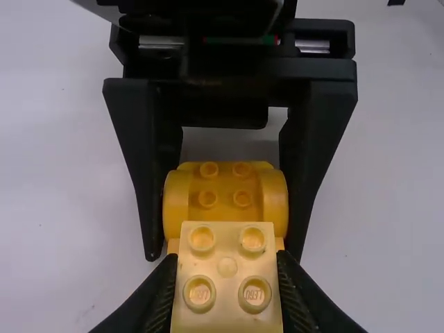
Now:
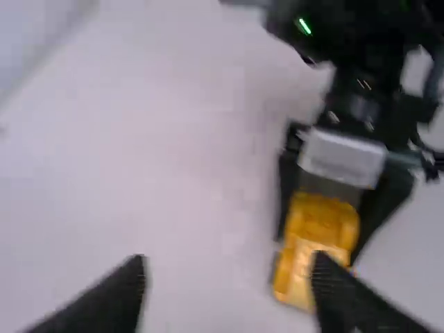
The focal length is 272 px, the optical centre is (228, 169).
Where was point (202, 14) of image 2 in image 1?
out of view
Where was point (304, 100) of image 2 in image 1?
hidden
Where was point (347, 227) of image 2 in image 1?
[276, 197]
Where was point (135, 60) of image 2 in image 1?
out of view
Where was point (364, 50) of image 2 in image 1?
moved
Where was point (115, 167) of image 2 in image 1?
out of view
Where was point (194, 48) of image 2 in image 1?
[19, 18]
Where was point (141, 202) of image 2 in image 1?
out of view
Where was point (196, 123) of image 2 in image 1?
[19, 109]
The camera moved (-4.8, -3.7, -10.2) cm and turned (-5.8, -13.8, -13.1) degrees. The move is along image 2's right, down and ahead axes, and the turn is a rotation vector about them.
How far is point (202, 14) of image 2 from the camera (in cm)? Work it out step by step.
In image 1: out of view, so can't triangulate
Depth by eye ≈ 41.6 cm
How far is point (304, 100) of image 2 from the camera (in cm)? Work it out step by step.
In image 1: hidden, so can't triangulate
Depth by eye ≈ 32.0 cm
